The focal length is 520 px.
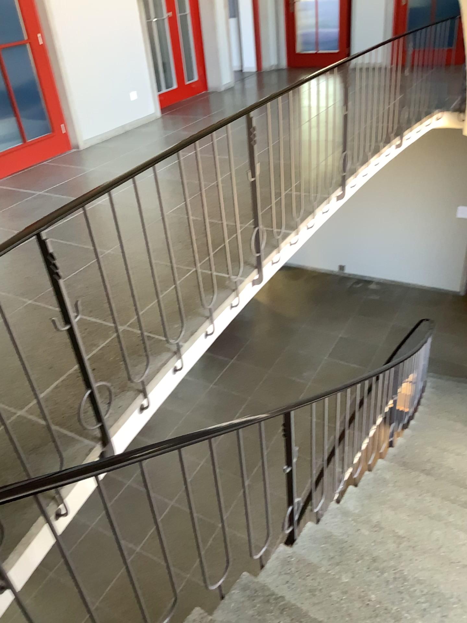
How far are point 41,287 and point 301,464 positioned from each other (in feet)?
5.99

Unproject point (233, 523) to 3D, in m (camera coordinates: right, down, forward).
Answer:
(0.00, 0.88, 2.08)

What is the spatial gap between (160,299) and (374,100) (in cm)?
254

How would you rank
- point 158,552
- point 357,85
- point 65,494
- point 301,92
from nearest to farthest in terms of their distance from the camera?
point 158,552
point 65,494
point 301,92
point 357,85

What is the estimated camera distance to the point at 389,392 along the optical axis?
3.90 m

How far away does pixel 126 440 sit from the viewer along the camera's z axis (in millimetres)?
2193

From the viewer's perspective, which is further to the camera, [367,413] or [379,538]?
[367,413]

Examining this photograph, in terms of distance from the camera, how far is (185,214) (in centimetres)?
270

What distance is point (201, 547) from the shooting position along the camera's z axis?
190cm

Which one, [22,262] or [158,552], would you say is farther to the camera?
[22,262]

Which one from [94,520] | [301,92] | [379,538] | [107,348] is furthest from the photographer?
[301,92]

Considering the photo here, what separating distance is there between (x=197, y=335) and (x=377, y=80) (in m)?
2.68

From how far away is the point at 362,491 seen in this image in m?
3.33

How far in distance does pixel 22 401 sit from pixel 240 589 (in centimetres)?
120

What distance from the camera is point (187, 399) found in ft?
8.75

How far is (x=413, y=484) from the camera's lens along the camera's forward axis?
360 centimetres

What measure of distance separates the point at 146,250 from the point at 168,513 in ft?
4.21

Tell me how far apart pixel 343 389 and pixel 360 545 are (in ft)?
2.62

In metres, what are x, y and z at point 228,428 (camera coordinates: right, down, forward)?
(-0.01, 0.46, 1.92)

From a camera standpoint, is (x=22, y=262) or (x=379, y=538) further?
(x=22, y=262)

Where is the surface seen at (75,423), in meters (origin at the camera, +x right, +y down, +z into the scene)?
(-0.65, 0.49, 2.16)

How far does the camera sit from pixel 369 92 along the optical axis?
403 cm

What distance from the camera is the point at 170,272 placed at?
8.49 feet
